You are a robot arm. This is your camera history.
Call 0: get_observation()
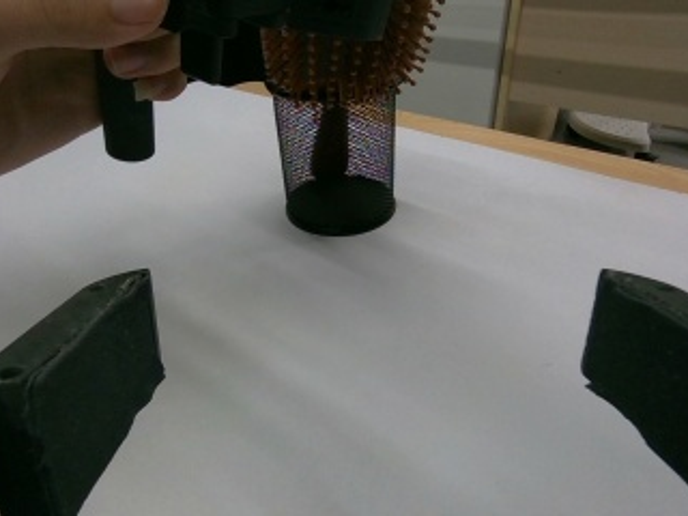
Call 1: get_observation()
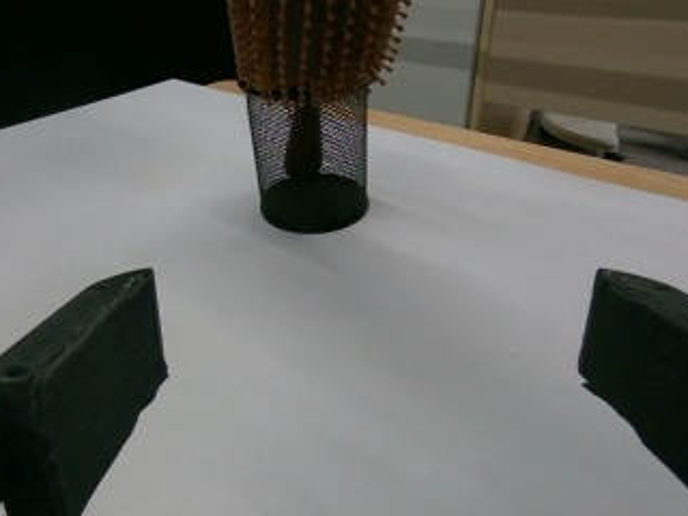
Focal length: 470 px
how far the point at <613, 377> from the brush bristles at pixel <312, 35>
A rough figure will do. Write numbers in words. Nineteen centimetres
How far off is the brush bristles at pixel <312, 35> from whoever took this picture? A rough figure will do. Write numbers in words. Twenty-one centimetres
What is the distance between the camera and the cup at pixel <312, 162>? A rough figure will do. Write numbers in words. Thirty centimetres
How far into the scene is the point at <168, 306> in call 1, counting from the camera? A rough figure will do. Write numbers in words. Twenty-seven centimetres
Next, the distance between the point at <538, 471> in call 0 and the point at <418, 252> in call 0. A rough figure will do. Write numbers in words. Fifteen centimetres
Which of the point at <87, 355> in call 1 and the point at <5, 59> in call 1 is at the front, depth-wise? The point at <87, 355> in call 1
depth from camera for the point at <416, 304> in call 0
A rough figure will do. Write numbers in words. Twenty-seven centimetres
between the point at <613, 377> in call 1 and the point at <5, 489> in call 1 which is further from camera The point at <613, 377> in call 1
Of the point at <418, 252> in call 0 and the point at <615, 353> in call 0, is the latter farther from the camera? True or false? False
